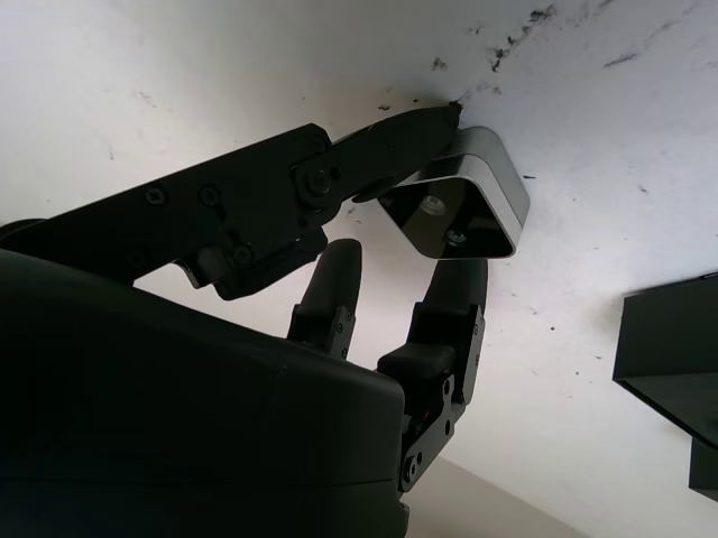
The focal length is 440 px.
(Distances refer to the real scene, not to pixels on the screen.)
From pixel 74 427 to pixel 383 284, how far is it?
221 mm

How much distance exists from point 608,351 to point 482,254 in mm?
114

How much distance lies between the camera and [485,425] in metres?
0.426

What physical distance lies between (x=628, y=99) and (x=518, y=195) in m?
0.044

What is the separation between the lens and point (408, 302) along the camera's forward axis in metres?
0.272

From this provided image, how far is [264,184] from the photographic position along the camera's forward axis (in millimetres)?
87

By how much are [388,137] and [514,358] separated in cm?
20.9

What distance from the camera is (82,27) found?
0.601 feet

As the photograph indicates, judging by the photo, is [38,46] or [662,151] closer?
[662,151]

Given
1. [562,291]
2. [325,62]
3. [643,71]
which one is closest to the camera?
[643,71]

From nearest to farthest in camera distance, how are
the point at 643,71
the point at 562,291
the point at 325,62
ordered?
the point at 643,71, the point at 325,62, the point at 562,291

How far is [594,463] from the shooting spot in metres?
0.383

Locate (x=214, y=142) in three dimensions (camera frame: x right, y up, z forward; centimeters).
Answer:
(-7.5, 6.2, 21.4)

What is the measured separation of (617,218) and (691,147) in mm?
34

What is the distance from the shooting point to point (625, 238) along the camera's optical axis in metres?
0.154

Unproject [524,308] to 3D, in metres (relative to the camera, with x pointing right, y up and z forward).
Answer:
(0.078, -0.020, 0.222)

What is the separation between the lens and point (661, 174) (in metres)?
0.129

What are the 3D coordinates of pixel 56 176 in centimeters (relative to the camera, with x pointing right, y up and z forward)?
(-24.9, 7.5, 34.9)

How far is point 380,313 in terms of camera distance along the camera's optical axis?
0.303m

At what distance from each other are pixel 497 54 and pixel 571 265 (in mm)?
94

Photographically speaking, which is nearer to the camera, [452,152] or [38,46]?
[452,152]

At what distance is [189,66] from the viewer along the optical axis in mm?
176
